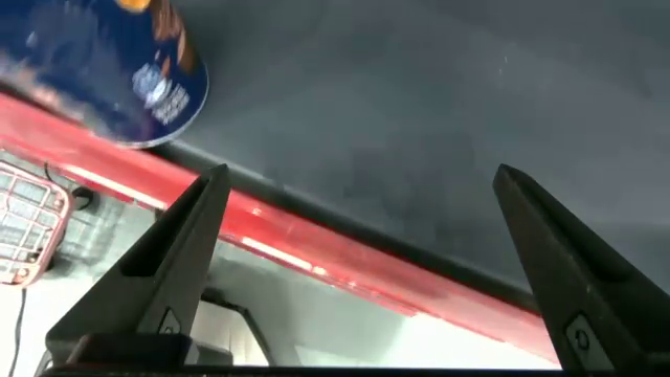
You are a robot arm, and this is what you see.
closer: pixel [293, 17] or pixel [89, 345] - pixel [89, 345]
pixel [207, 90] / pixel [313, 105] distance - 5cm
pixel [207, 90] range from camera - 18cm
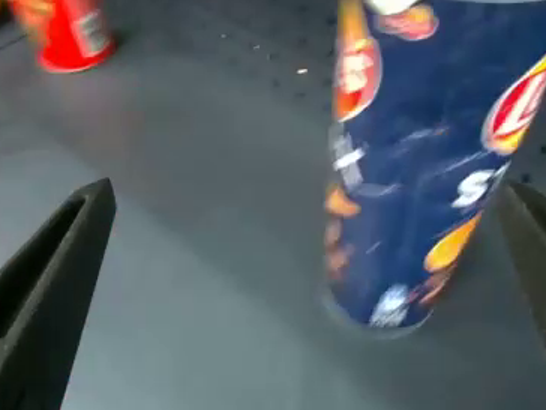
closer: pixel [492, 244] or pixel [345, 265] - pixel [345, 265]
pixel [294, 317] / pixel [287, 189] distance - 10cm
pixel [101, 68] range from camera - 44cm
